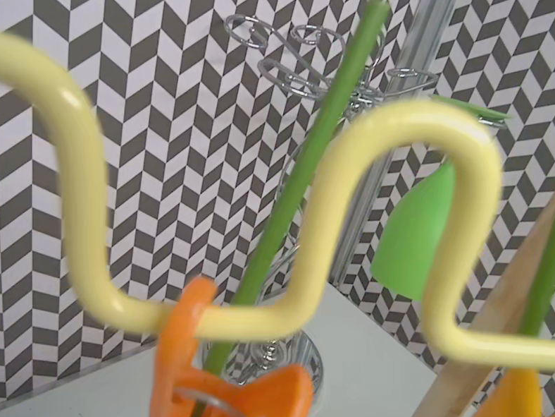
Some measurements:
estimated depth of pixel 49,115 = 3.0 in
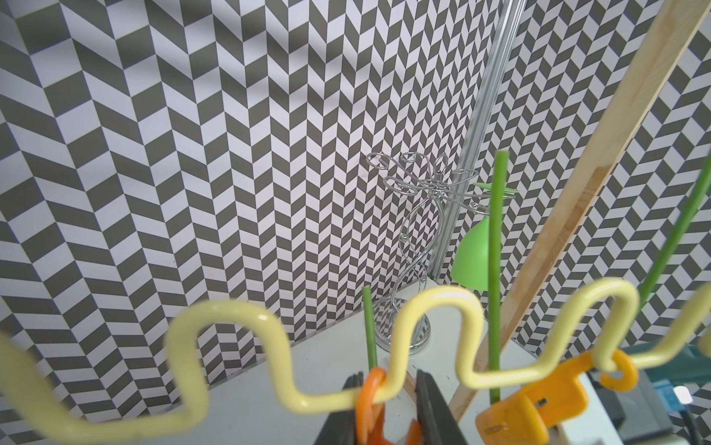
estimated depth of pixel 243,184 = 12.3 in
